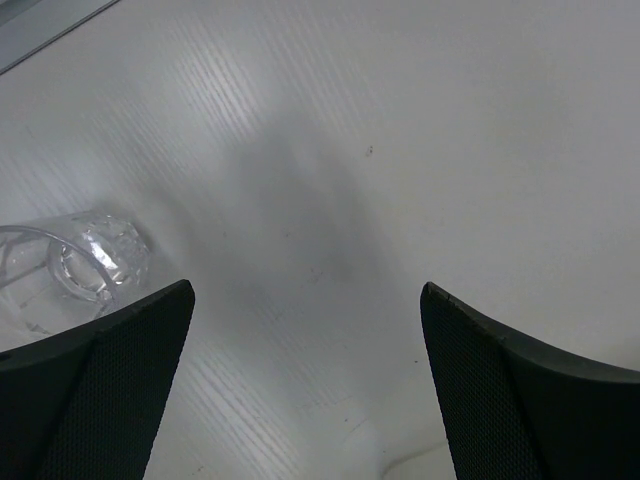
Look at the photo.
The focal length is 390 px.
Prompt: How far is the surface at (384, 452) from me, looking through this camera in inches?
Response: Depth: 13.2 in.

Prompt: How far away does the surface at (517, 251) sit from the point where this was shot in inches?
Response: About 12.1 in.

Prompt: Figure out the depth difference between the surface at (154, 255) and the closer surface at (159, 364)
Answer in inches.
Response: 5.9 in, approximately.

